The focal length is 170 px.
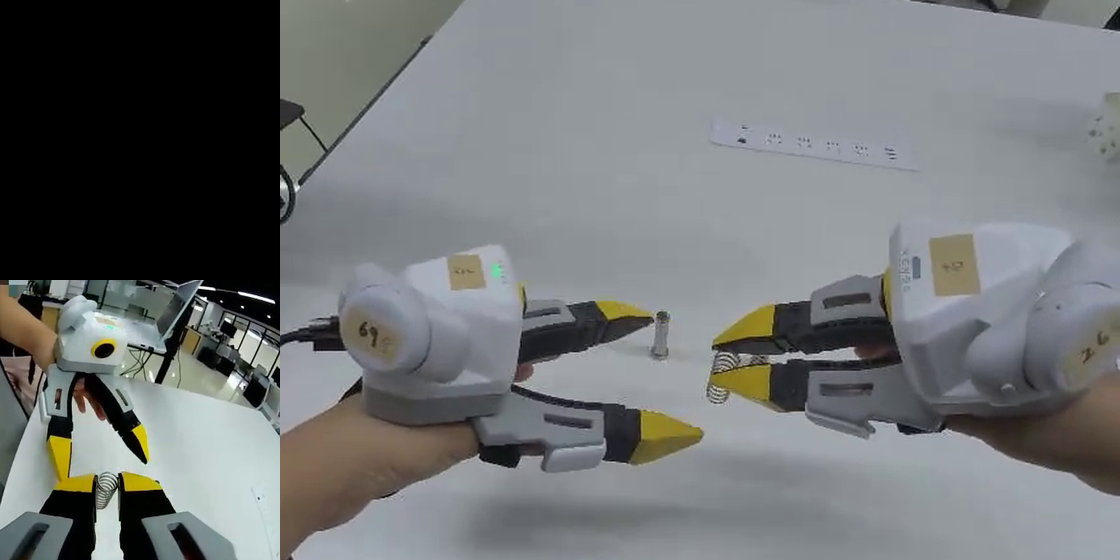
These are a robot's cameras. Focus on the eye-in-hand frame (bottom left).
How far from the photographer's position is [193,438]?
1.532 feet

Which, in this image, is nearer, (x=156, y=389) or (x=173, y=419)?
(x=173, y=419)

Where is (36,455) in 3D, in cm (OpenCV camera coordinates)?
(-17.4, 6.7, 25.3)

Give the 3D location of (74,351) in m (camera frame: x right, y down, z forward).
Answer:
(-0.064, -0.069, 0.153)

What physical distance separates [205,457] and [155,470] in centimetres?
16.6

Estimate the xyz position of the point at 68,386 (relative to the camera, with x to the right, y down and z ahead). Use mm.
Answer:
(-76, -35, 170)

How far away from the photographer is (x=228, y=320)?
16.279 ft

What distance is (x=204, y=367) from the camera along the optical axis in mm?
4545

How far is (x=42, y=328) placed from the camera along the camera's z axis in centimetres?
19.7

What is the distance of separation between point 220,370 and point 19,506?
5.49 m

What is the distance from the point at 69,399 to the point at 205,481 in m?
0.34

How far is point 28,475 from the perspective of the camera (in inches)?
8.67

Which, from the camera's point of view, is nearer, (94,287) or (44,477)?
(44,477)

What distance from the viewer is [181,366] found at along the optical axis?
12.226 feet

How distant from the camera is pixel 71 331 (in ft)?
0.48

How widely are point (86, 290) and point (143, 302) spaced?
6.170ft

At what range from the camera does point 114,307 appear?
4.58m

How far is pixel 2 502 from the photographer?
167 mm

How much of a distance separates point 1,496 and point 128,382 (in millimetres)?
492

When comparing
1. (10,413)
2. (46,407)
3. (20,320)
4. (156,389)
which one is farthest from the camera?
(156,389)

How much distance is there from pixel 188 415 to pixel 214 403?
0.819 ft

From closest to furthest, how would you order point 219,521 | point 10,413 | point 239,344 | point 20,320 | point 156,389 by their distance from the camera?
point 20,320 → point 10,413 → point 219,521 → point 156,389 → point 239,344

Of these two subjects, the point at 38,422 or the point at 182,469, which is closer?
the point at 38,422
